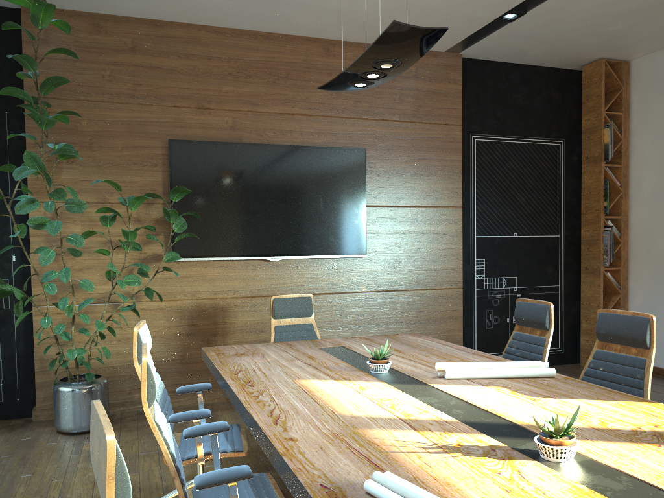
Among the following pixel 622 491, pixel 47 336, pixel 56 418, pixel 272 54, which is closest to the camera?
pixel 622 491

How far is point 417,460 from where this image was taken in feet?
6.41

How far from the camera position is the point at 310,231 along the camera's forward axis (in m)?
5.96

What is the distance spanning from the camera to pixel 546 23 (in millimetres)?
5665

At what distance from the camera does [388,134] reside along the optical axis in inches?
247

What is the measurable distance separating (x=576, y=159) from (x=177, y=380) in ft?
18.0

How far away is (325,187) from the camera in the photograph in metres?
6.00

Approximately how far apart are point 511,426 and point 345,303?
12.9 feet

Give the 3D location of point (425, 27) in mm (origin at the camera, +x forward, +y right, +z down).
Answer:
(2790, 452, -1204)

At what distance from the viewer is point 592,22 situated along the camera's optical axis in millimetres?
5667

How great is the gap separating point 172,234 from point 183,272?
474 mm

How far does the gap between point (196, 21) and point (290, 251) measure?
7.86 feet

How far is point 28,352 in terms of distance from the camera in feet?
17.3

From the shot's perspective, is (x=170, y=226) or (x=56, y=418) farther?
(x=170, y=226)

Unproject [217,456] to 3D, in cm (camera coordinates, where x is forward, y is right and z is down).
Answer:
(279, -56, 88)

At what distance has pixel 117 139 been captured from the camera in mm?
5374

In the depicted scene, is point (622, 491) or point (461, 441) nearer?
point (622, 491)

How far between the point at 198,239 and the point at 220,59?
1792 millimetres

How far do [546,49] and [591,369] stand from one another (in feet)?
14.1

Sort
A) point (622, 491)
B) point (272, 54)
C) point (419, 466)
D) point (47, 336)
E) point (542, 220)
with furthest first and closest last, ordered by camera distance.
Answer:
point (542, 220) → point (272, 54) → point (47, 336) → point (419, 466) → point (622, 491)

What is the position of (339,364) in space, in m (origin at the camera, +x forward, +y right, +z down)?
(3.59, 0.05, 0.56)

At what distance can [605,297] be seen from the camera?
280 inches

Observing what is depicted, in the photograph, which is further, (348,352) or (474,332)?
(474,332)
